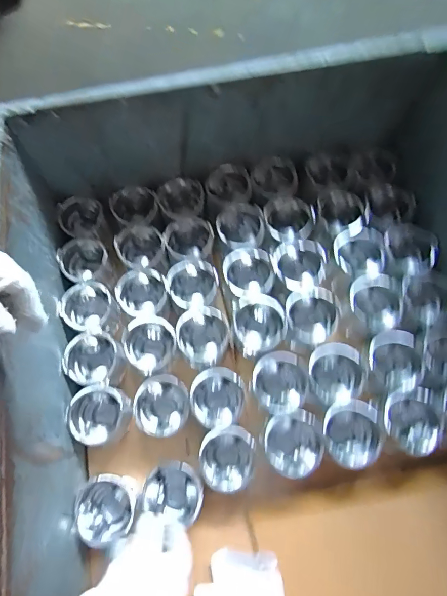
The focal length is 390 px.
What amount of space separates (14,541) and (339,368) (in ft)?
1.680

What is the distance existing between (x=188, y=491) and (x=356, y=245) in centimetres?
51.7

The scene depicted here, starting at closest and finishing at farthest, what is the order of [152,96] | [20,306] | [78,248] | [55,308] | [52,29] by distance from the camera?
[20,306] → [152,96] → [55,308] → [78,248] → [52,29]

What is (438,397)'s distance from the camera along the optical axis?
2.098ft

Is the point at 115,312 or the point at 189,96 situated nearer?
the point at 189,96

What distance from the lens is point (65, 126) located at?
0.591 metres

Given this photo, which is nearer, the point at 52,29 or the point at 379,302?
the point at 379,302

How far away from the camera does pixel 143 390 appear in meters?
0.640

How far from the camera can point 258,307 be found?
2.280 ft

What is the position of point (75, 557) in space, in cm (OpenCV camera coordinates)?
(-22.1, 38.3, 57.6)

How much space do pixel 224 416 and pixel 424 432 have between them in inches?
12.22

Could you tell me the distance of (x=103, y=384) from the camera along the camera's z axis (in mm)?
644

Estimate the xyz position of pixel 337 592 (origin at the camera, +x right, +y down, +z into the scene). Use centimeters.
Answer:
(17.8, 46.5, 65.6)

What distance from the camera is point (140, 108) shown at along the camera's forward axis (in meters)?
0.597

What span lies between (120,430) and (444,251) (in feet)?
2.132

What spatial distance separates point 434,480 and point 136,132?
0.751 metres

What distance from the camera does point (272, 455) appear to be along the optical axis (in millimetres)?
652

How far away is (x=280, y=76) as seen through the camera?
23.47 inches

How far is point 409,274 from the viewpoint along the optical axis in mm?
719

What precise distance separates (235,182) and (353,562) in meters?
0.704

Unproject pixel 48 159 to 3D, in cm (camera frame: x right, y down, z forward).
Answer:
(-30.3, -23.9, 64.1)

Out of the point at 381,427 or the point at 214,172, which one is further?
the point at 214,172

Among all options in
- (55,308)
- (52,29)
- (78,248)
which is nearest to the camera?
(55,308)
